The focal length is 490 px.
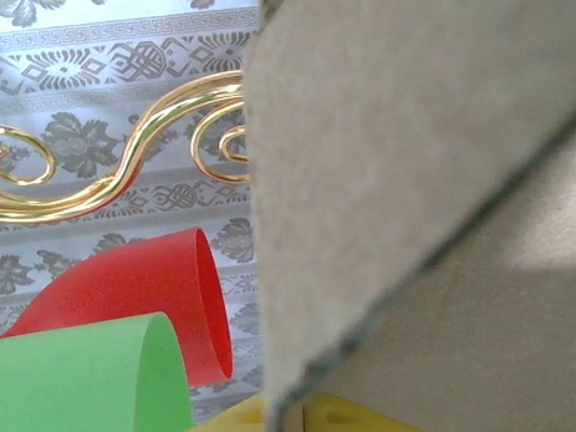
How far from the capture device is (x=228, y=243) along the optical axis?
54.1 centimetres

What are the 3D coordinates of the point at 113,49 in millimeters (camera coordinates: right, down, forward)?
(-139, -132, 392)

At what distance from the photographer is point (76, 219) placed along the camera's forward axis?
49.3cm

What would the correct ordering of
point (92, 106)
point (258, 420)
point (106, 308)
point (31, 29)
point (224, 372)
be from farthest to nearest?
point (92, 106)
point (31, 29)
point (224, 372)
point (106, 308)
point (258, 420)

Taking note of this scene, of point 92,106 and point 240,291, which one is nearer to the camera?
point 92,106

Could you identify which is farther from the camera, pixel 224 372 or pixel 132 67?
pixel 132 67

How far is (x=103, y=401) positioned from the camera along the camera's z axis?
4.28 inches

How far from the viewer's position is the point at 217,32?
0.394 m

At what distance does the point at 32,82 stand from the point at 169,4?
5.15 inches

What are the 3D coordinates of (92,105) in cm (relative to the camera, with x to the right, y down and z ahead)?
(-16.7, -9.4, 41.8)

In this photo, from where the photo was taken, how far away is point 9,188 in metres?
0.457

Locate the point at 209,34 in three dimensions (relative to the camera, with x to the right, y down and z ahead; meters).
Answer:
(-0.063, -0.145, 0.394)

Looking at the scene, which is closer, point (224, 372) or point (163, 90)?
point (224, 372)

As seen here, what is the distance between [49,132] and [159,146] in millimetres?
95

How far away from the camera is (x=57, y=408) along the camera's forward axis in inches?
4.25

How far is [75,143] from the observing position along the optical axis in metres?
0.438

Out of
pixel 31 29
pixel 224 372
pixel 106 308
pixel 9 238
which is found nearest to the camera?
pixel 106 308

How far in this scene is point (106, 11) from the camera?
1.225 feet

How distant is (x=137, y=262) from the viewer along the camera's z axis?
0.231m

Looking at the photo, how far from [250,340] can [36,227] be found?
0.309 meters

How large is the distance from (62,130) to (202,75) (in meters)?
0.133

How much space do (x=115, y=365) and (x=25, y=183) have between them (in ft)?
1.325

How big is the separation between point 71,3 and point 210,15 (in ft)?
0.336
